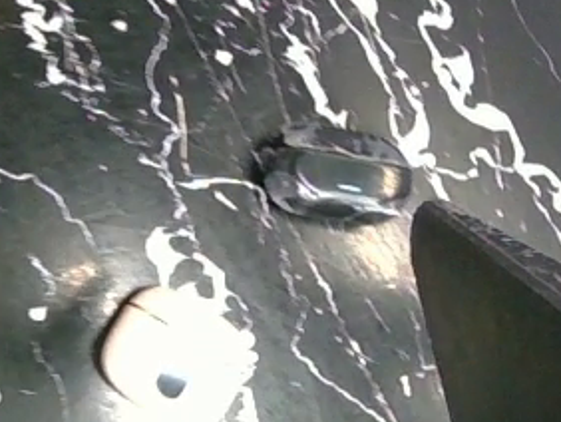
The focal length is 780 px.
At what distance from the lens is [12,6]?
311 mm

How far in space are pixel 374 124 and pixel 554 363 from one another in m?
0.279

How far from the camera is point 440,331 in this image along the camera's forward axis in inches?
5.53

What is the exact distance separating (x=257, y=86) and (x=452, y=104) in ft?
0.335

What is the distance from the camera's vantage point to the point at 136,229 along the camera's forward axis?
1.056 feet

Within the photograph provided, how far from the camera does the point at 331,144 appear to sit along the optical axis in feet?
1.095

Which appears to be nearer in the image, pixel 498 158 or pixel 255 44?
pixel 255 44

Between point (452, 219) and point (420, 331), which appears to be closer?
point (452, 219)

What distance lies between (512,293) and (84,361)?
23.2 cm

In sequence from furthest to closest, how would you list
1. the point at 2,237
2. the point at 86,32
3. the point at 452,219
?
the point at 86,32, the point at 2,237, the point at 452,219

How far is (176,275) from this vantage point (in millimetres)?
326

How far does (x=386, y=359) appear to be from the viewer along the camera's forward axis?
359 mm

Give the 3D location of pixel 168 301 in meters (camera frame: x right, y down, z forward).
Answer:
(-0.044, 0.034, 0.304)

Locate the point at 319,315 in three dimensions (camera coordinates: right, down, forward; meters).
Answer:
(0.016, 0.044, 0.349)

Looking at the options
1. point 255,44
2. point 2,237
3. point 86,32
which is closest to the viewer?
point 2,237

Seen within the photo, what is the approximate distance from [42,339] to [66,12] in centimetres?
13.6

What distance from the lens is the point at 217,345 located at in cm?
30.6

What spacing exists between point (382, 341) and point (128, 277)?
0.387ft

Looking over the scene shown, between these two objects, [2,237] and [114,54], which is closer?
[2,237]

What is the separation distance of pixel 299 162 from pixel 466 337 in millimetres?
205

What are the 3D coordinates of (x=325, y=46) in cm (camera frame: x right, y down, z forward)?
(2.1, -7.8, 36.5)

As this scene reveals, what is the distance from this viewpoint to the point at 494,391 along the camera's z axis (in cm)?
11.7

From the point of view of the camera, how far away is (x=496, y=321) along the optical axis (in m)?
0.116
